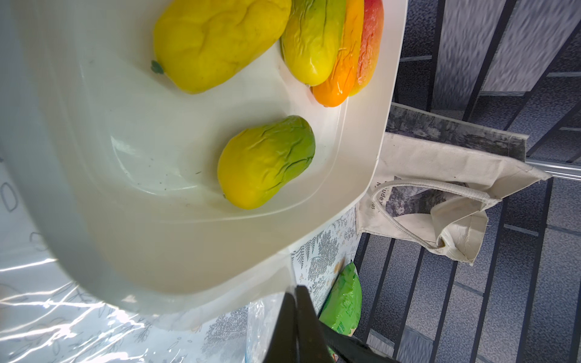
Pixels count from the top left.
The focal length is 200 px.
Prompt: To center the gripper on the white tray at (113, 144), go left or right? Answer in JSON.
Response: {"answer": "left"}

Prompt: Where's the green fruit at (267, 155) relative to the claw, left or right? Answer in JSON.
Response: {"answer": "left"}

Prompt: Quick check: fingertips to the green fruit at (267, 155), along the approach axis, how far (millimetres)? Answer in JSON.
Response: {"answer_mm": 88}

Prompt: The white tray at (113, 144): still ahead of the fingertips after they advance 40 mm in the direction they face? Answer in JSON.
Response: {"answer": true}

